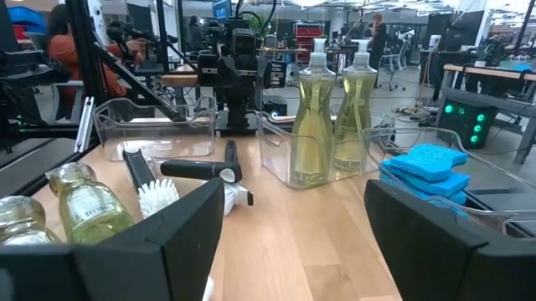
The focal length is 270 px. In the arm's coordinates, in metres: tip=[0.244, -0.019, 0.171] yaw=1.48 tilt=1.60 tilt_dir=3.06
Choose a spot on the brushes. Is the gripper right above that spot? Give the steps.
Brushes: at (196, 171)
Going straight down, the gripper lands: below the picture
Gap right in the picture ≈ -0.130 m
Gap up in the picture ≈ 0.324 m
Picture right, in the arm's axes = (cos(yaw), sin(yaw)) = (cos(1.48), sin(1.48)) = (0.091, 0.996)
Picture up, in the arm's axes = (-sin(yaw), cos(yaw)) = (-0.996, 0.091)
Move = gap right · picture right + gap up · picture up = -0.130 · (0.091, 0.996) + 0.324 · (-0.996, 0.091) = (-0.335, -0.100) m
New position = tip + move = (0.244, -0.019) + (-0.335, -0.100) = (-0.091, -0.119) m
Length of the move = √((-0.335)² + (-0.100)²) = 0.350 m
Lined up (within 0.02 m)? 0.350 ≥ 0.02, so no
